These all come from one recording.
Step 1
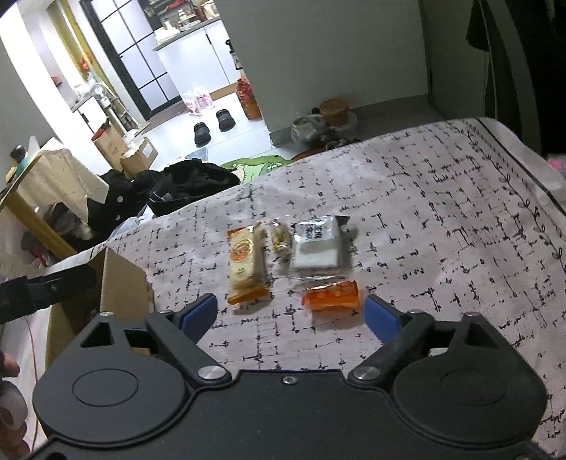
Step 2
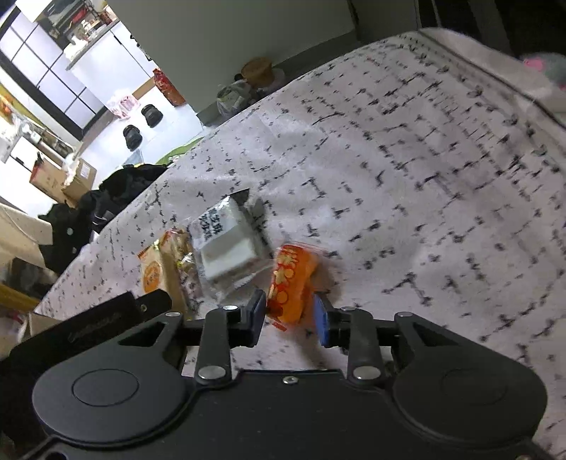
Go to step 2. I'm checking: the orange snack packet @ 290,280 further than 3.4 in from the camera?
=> yes
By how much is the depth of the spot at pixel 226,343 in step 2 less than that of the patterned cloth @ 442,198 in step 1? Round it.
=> 8 in
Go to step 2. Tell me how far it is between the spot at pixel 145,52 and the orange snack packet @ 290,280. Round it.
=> 45 in
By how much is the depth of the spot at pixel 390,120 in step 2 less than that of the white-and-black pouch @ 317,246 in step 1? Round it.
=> 3 in
